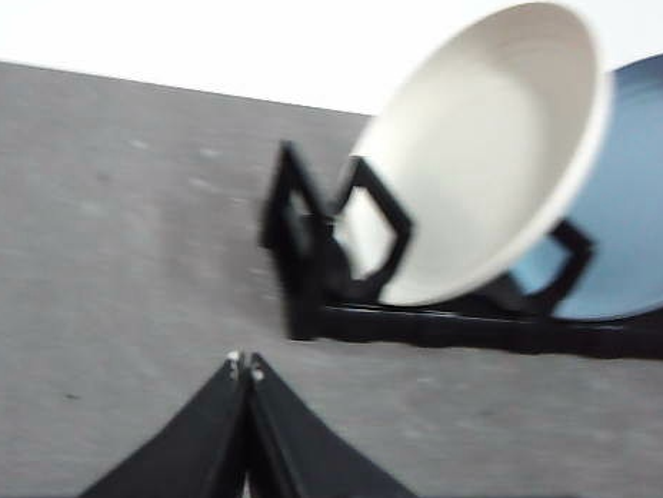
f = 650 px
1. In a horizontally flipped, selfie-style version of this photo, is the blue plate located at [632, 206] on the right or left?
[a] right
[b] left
[b]
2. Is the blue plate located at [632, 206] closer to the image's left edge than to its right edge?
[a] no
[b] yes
[a]
